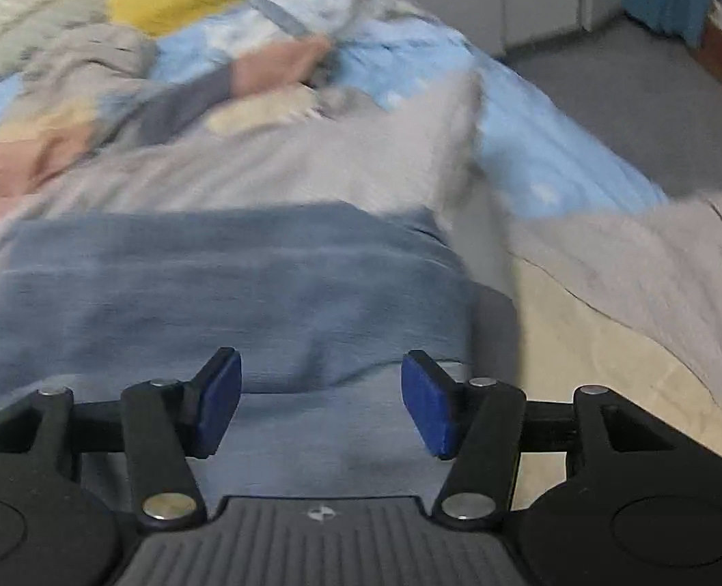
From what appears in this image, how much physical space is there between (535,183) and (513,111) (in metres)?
0.13

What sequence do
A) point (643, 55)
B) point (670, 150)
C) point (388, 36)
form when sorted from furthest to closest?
1. point (643, 55)
2. point (670, 150)
3. point (388, 36)

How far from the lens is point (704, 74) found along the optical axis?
132.7 centimetres

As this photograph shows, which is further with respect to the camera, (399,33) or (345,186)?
(399,33)

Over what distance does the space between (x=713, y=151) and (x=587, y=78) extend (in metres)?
0.46

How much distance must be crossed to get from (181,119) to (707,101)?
1541 millimetres

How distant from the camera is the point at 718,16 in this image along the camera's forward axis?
3.849 ft

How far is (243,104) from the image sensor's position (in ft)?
1.87

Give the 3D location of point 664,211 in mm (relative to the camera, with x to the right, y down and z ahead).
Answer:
(279, -66, 401)

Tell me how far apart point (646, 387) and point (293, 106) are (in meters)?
0.47

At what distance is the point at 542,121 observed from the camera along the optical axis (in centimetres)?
59.0

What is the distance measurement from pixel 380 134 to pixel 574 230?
0.19m

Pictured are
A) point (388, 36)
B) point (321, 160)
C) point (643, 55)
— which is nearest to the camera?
point (321, 160)

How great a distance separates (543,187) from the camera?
1.738 ft

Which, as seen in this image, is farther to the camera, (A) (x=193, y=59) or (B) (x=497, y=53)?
(B) (x=497, y=53)

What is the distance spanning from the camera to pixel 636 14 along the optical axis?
4.622ft

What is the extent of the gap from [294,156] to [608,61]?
1.46 m

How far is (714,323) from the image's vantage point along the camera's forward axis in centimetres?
33.4

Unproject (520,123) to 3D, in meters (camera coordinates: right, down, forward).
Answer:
(0.204, -0.209, 0.594)

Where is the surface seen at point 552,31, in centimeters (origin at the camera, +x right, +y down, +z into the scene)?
(63.3, -81.4, 139.0)

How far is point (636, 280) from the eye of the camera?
0.37 metres

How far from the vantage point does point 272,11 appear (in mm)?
724

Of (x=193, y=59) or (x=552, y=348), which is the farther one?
(x=193, y=59)
